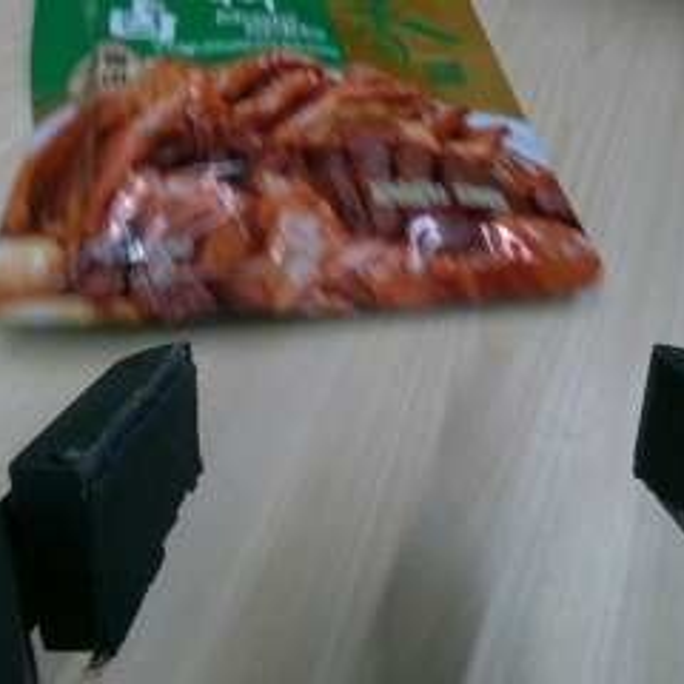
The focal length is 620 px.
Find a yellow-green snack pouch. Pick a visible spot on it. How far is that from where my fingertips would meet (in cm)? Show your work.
Where the fingertips would meet: at (417, 383), depth ≈ 11.4 cm
Yellow-green snack pouch: at (283, 169), depth ≈ 17.5 cm
Ahead = object depth - fingertip depth = 17.5 - 11.4 = 6.1 cm
Right of the fingertips ≈ -3.3 cm
Down from the fingertips ≈ -5.6 cm
Straight-line distance = sqrt(ahead^2 + right^2 + down^2) = sqrt(6.1^2 + (-3.3)^2 + (-5.6)^2) = 8.9 cm
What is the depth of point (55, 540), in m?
0.07
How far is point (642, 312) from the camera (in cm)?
17.9
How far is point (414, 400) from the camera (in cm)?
15.6
